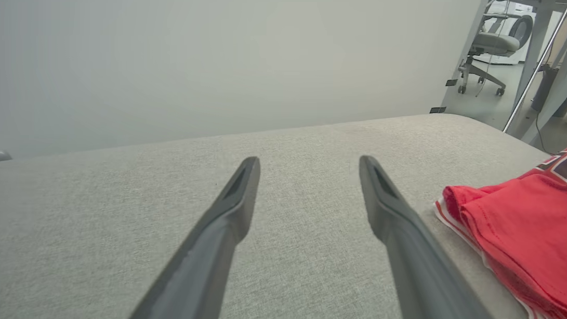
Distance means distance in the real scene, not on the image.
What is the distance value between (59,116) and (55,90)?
0.066m

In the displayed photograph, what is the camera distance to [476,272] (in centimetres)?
22.6

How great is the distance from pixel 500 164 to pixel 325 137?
28.4 cm

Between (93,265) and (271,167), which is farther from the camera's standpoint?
(271,167)

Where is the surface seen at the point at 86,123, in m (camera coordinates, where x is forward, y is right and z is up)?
(0.578, -0.440, 0.080)

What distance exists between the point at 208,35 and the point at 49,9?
26.3 centimetres

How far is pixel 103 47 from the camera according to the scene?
0.486 meters

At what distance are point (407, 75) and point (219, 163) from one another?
2.049 feet

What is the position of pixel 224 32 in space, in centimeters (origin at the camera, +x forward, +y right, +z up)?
(53.9, -12.7, 27.3)

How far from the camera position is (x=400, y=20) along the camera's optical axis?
60.5cm

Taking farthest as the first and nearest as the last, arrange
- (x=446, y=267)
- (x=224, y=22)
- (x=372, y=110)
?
1. (x=372, y=110)
2. (x=224, y=22)
3. (x=446, y=267)

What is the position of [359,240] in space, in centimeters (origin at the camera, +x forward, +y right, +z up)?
(24.4, 7.4, -7.8)

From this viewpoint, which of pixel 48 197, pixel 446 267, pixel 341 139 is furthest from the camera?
pixel 341 139

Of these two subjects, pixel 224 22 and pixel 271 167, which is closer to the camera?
pixel 271 167

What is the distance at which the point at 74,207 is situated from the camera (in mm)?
270

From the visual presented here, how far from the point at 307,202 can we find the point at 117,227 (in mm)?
187

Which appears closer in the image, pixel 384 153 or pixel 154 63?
pixel 384 153

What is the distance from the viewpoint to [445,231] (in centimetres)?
26.2

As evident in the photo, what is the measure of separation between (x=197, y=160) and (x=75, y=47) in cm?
36.0

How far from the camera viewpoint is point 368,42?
62.0 cm

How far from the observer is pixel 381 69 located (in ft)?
2.210

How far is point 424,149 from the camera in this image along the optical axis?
0.402 metres

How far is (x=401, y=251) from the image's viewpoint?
0.071m
